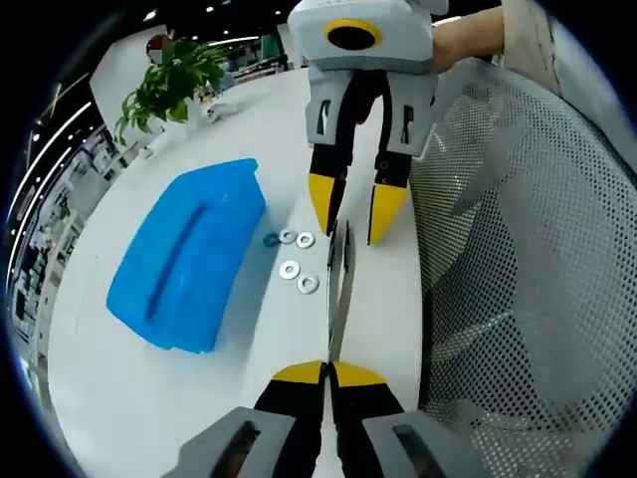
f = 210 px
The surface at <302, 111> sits 0.37 m from the camera.
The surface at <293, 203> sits 0.20 m from the camera.
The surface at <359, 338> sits 0.13 m from the camera.
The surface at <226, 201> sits 0.21 m from the camera.
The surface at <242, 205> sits 0.16 m from the camera.
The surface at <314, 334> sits 0.13 m from the camera.
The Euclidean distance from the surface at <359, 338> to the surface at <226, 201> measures 0.20 m.
